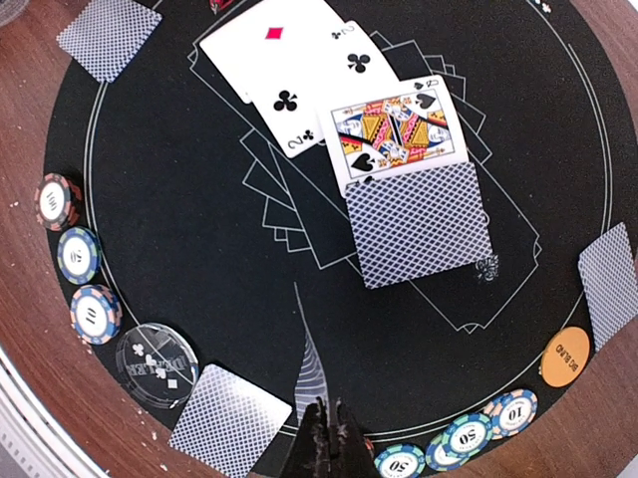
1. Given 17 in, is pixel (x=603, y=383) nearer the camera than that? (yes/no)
Yes.
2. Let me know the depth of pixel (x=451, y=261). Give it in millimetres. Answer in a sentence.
Pixel (x=451, y=261) is at a depth of 197 mm.
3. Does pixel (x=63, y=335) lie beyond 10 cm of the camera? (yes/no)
Yes.
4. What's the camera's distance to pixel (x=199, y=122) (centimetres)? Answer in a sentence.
Pixel (x=199, y=122) sits 19.6 cm from the camera.
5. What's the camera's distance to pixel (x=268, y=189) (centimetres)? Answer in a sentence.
Looking through the camera, pixel (x=268, y=189) is about 19.7 cm away.
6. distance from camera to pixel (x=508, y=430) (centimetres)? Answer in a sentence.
Looking through the camera, pixel (x=508, y=430) is about 19.8 cm away.
